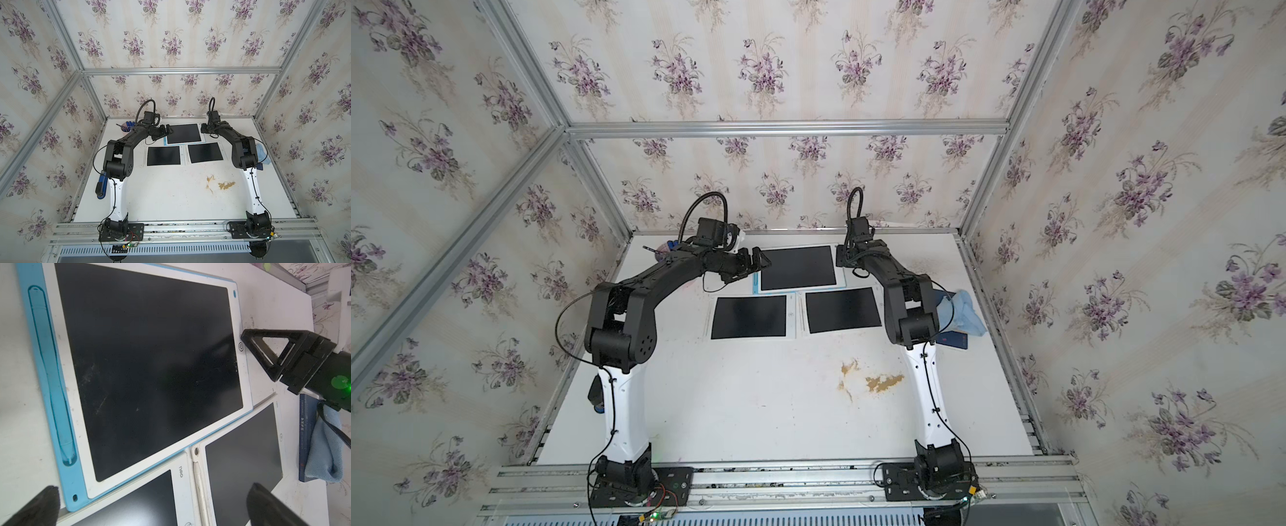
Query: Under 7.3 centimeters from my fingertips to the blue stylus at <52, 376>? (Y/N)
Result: N.
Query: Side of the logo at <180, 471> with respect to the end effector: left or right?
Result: Right.
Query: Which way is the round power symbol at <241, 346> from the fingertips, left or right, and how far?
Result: Right by 13.6 centimeters.
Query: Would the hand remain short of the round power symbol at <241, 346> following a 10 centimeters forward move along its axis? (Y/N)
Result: Y.
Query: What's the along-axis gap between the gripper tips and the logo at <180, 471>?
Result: Approx. 8.9 centimeters.
